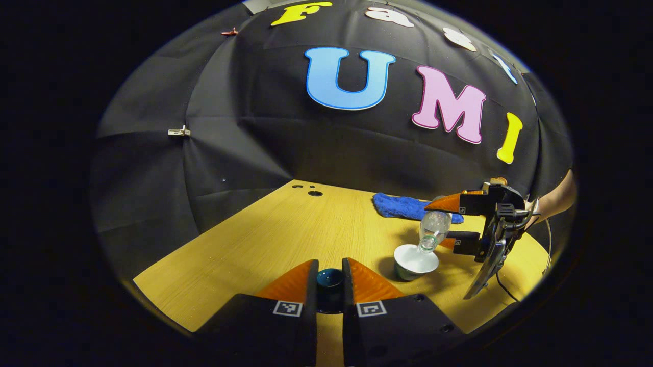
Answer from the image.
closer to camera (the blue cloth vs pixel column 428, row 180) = The blue cloth
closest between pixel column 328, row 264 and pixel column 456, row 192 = Pixel column 328, row 264
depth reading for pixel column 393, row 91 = 451 millimeters
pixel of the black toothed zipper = Not in frame
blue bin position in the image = No blue bin visible
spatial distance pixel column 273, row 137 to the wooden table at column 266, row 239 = 488 millimeters
